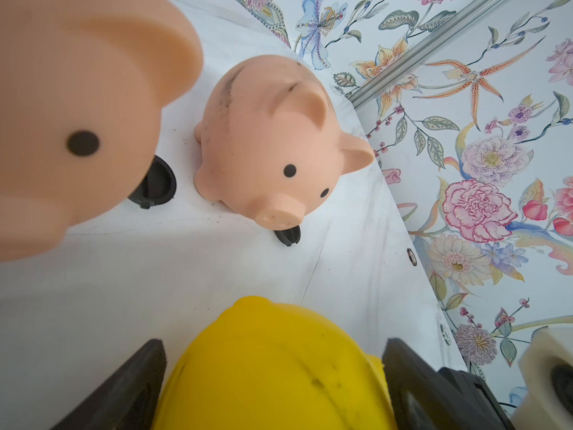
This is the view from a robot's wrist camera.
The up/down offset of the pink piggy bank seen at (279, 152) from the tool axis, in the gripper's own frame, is 5.5 cm up.
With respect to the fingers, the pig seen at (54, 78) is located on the left.
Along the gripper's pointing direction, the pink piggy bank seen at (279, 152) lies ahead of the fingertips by 7.7 cm.
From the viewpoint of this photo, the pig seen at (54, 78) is 5.4 cm away.
